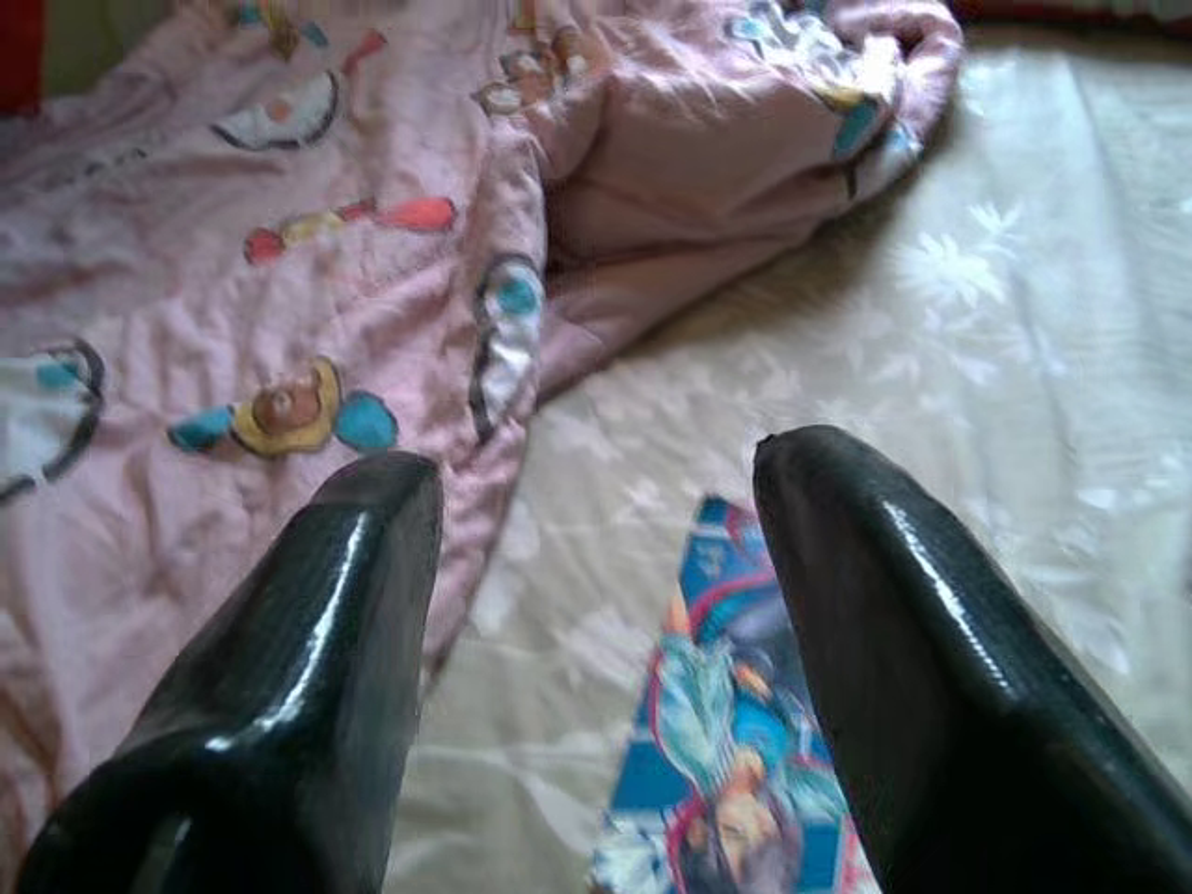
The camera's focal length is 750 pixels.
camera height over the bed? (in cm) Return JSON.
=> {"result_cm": 36}
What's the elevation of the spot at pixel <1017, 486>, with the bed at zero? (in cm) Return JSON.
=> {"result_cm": 0}
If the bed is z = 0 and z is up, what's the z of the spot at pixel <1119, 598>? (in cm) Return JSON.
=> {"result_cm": 0}
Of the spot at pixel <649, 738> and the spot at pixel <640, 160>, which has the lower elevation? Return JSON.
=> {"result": "spot at pixel <649, 738>"}
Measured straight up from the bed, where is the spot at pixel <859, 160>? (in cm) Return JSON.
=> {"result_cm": 5}
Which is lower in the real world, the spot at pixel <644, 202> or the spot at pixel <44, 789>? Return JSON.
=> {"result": "spot at pixel <44, 789>"}
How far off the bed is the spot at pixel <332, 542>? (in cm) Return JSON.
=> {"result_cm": 31}
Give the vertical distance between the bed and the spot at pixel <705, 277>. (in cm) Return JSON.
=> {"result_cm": 2}
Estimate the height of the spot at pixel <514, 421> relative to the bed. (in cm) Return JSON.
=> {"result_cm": 4}
